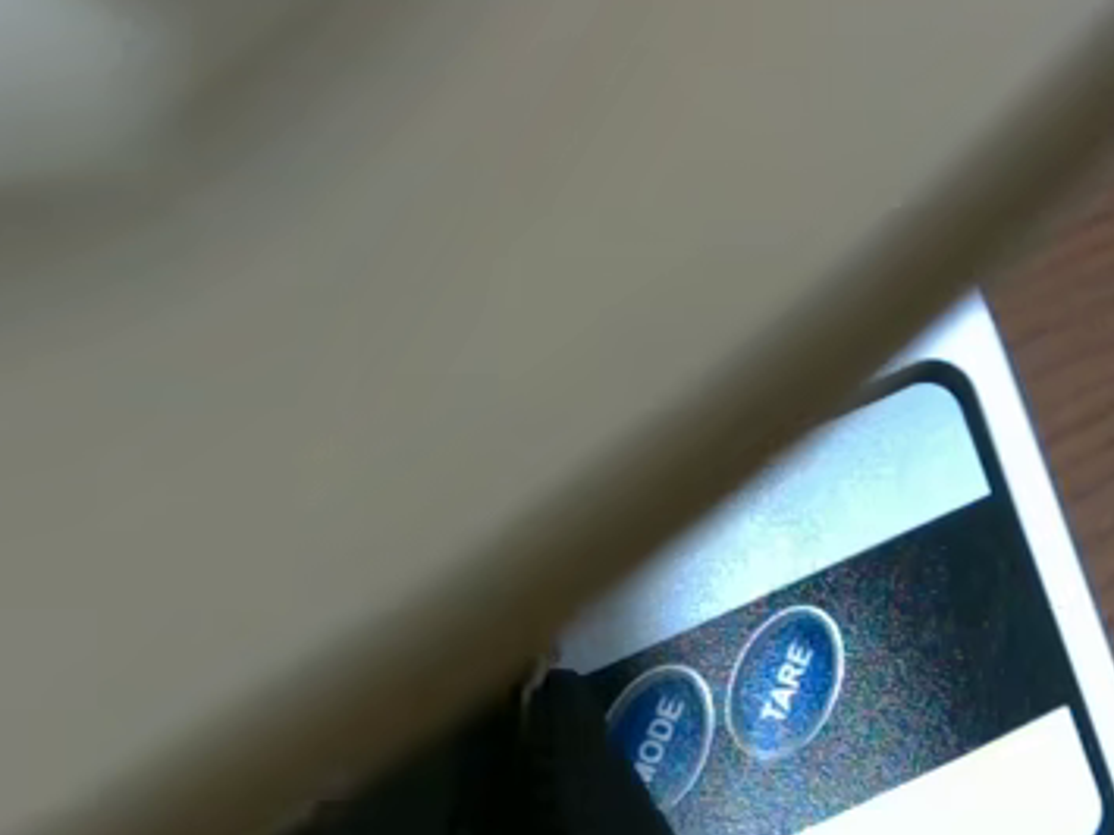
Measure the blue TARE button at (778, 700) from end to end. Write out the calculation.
Physical size: about 1.5 cm
Edges: (757, 754), (814, 611)
Apparent size = sqrt((814 - 757)^2 + (754 - 611)^2) = 154 px
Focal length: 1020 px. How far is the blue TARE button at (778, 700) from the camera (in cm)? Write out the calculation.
Distance = focal length * physical size / apparent size = 1020 * 1.5 / 154 = 9.9 cm
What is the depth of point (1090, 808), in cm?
10.4
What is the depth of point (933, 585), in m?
0.10
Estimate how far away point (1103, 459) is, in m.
0.12
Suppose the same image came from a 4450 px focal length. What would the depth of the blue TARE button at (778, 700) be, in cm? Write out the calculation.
Distance = focal length * physical size / apparent size = 4450 * 1.5 / 154 = 43.3 cm
